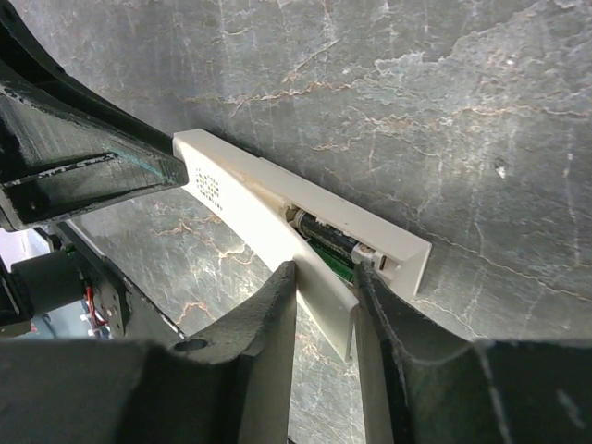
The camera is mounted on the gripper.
Range to point 473,124 (cm)?
Answer:
12.8 centimetres
Range to point 575,200 (cm)?
Answer:
11.2 centimetres
Range to point 421,67 (cm)?
Answer:
13.6 centimetres
